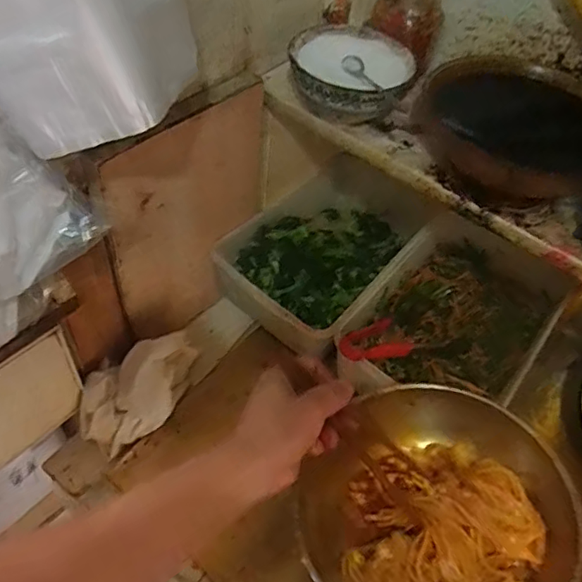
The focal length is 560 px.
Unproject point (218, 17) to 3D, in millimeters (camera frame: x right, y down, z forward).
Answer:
(-75, -285, 587)

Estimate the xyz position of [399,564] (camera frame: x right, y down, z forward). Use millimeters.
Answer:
(85, 215, 441)

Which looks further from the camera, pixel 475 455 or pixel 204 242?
pixel 204 242

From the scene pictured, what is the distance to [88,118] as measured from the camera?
418 mm

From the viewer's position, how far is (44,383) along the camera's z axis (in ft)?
2.000

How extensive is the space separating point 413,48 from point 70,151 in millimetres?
438

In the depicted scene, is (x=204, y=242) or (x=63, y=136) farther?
(x=204, y=242)

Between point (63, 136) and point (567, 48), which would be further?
point (567, 48)

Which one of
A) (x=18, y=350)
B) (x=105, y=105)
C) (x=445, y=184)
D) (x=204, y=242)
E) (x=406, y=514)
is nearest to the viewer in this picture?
(x=105, y=105)

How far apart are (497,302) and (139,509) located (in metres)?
0.640

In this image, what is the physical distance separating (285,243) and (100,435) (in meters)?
0.356

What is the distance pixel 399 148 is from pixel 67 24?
1.227 ft

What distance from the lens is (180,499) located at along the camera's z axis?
0.376 meters

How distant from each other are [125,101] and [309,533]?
0.381m

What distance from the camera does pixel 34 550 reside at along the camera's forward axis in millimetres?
345

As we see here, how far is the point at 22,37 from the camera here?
37.7cm

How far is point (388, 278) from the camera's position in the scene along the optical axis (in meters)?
0.758

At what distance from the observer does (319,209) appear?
96.9 cm

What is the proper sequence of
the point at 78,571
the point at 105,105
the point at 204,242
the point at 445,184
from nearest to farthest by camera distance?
1. the point at 78,571
2. the point at 105,105
3. the point at 445,184
4. the point at 204,242

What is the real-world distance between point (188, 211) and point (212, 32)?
204mm

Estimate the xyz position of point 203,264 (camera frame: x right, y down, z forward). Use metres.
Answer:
(-0.120, -0.036, 0.772)

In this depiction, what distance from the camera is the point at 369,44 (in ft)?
2.193

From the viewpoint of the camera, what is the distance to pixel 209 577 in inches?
23.58
